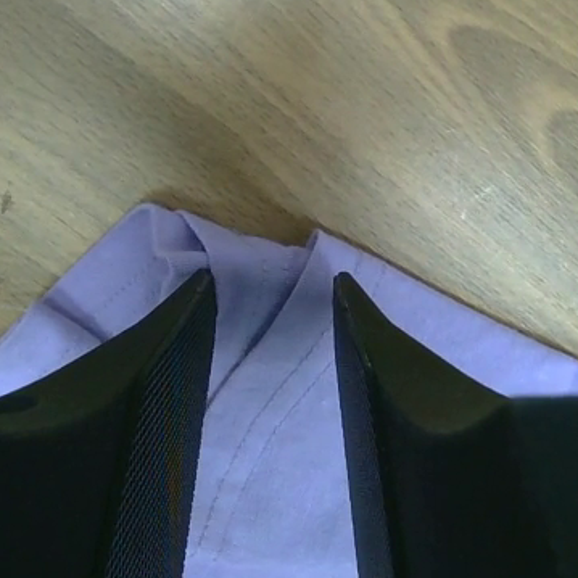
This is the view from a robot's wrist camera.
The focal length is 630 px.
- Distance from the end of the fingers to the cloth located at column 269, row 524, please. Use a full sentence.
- Measured at the fingertips, my distance to the cloth located at column 269, row 524 is 8.5 cm.
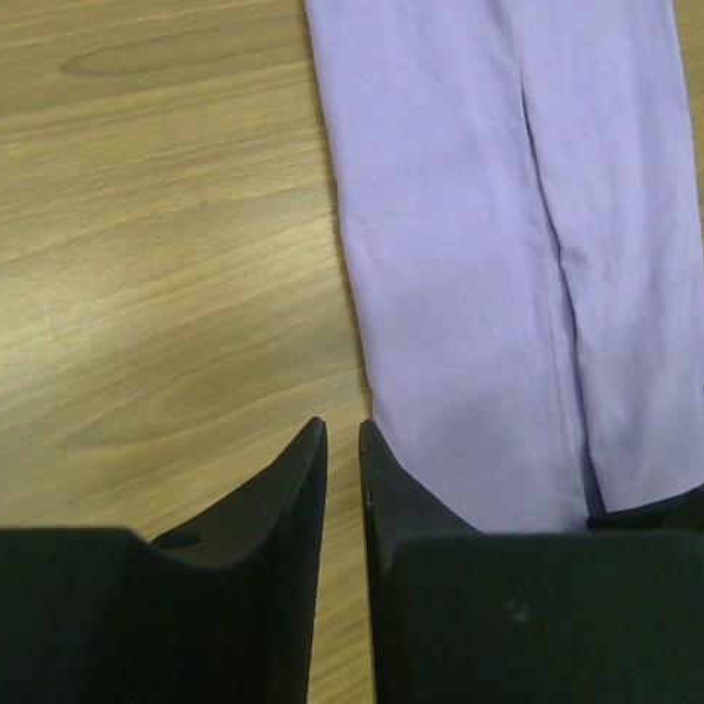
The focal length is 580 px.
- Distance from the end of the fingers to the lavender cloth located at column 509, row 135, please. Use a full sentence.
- Measured at the fingertips, my distance to the lavender cloth located at column 509, row 135 is 22.9 cm.
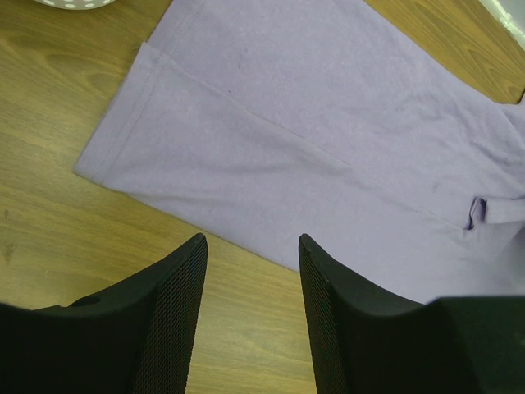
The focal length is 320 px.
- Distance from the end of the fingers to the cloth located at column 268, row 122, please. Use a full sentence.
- Measured at the fingertips, my distance to the cloth located at column 268, row 122 is 16.0 cm.
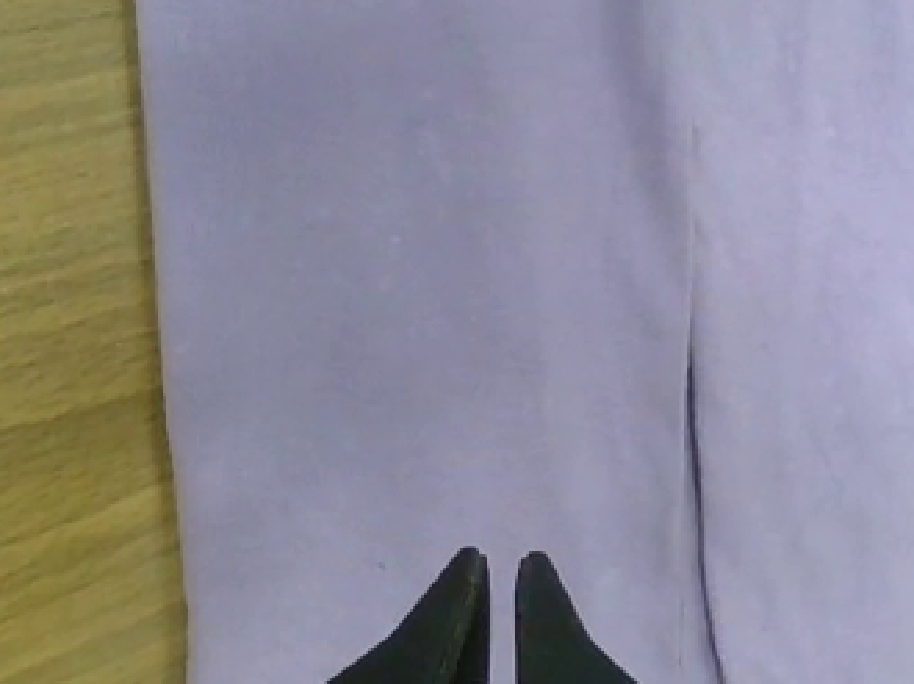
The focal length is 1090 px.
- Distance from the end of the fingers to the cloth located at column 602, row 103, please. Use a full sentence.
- Measured at the fingertips, my distance to the cloth located at column 602, row 103 is 12.1 cm.
